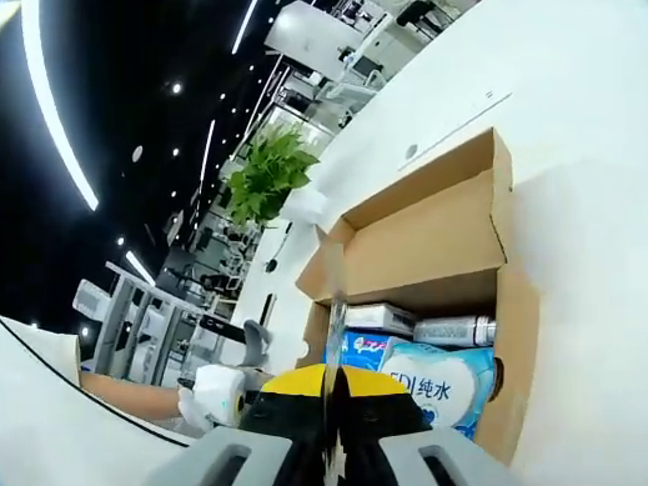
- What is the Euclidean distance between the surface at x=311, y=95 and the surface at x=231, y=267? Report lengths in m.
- Approx. 4.30 meters.
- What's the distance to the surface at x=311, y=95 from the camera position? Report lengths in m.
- Approx. 5.30 meters.
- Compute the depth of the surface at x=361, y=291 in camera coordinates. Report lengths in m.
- Approx. 0.29 meters.
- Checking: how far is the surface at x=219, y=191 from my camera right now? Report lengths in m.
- Approx. 5.60 meters.
